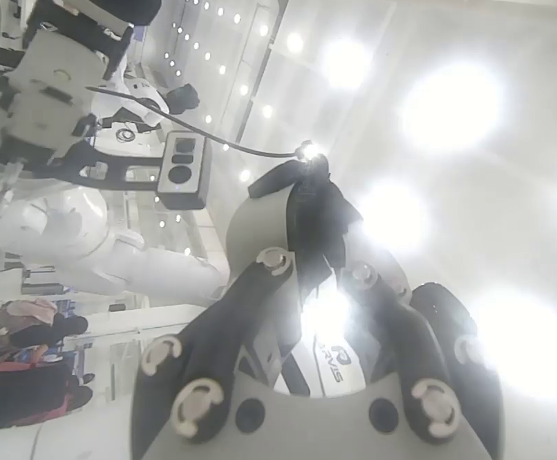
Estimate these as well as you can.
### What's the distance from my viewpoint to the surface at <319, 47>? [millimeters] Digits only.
4790

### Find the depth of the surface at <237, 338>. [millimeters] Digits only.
81

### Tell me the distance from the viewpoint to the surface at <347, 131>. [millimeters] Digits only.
4447

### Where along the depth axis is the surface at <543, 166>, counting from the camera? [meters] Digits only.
2.489

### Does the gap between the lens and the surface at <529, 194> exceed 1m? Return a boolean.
true

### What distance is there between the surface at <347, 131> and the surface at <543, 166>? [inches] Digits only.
101.9

